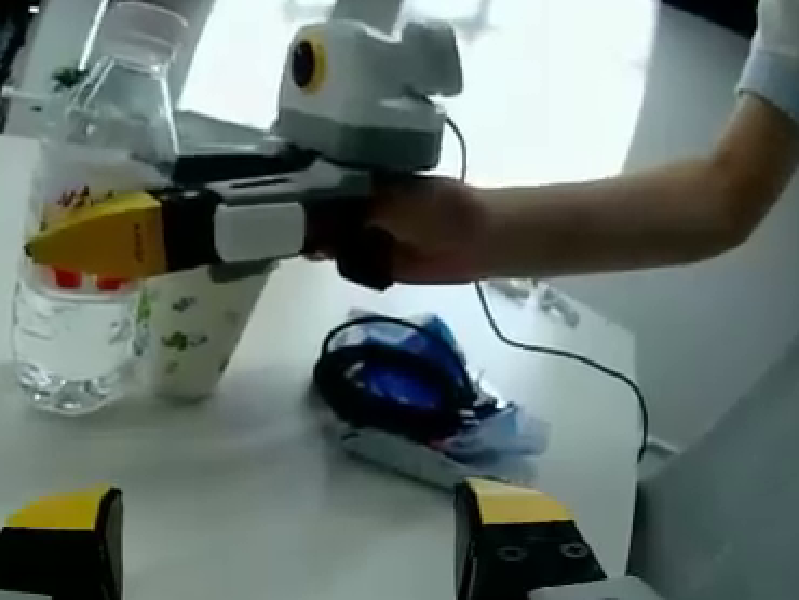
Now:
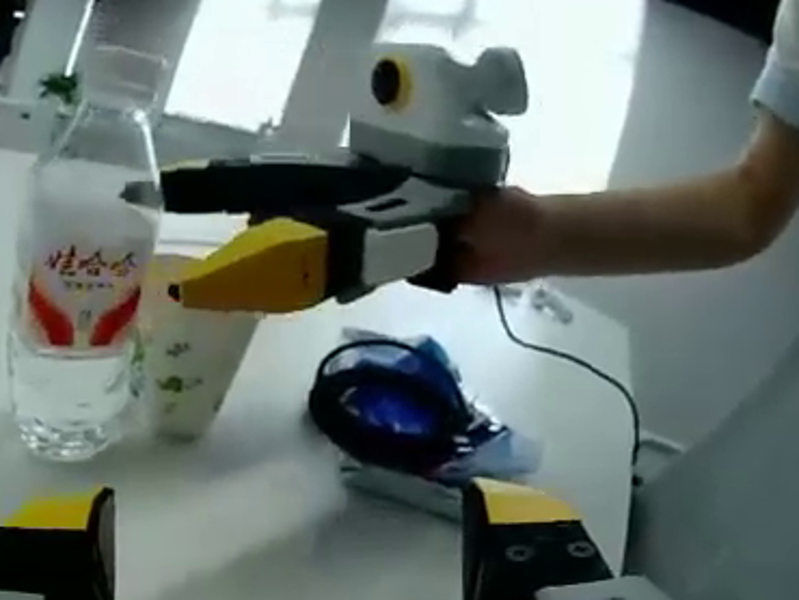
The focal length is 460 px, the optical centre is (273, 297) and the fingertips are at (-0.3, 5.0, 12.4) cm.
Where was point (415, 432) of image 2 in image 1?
[420, 405]
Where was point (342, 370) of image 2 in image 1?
[347, 346]
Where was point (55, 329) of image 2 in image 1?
[63, 272]
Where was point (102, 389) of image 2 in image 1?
[106, 340]
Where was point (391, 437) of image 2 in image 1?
[396, 408]
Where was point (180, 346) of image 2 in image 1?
[186, 300]
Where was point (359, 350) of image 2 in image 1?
[364, 327]
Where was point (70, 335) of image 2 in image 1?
[78, 278]
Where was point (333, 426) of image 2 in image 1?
[338, 399]
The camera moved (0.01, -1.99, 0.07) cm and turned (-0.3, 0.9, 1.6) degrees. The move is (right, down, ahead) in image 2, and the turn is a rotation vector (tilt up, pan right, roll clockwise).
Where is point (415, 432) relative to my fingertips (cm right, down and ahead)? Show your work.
Same point in image 1: (420, 405)
Lens distortion: too large to triangulate
Depth: about 26.6 cm
Right of the camera: about 8.8 cm
Down from the camera: about 8.3 cm
From the fingertips = (right, down, depth) - fingertips = (8.8, 8.3, 26.6) - (-0.3, 5.0, 12.4) = (9.1, 3.3, 14.2) cm
Between the fingers? no
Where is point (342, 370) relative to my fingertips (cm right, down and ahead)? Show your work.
Same point in image 1: (347, 346)
Lens distortion: small
Corrected for the turn = (347, 346) rotated by (0.3, -0.9, -1.6) degrees = (341, 341)
Disparity in y = 341 - 370 = -29 px
Pixels from centre = 341 - 297 = 44 px
Depth = (focal length * move down - pixels from centre * move ahead) / disparity = (460 * (-1.99) - 44 * 0.07) / (-29) = (-915.4 - 3.08) / (-29) = -918.48 / (-29) = 31.7 cm
Right of the camera = (x - centre x) * depth / focal length = (342 - 273) * 31.7 / 460 = 4.8 cm
Down from the camera = (y - centre y) * depth / focal length = (370 - 297) * 31.7 / 460 = 5.0 cm
From the fingertips = (right, down, depth) - fingertips = (4.8, 5.0, 31.7) - (-0.3, 5.0, 12.4) = (5.1, 0.0, 19.3) cm
Between the fingers? no
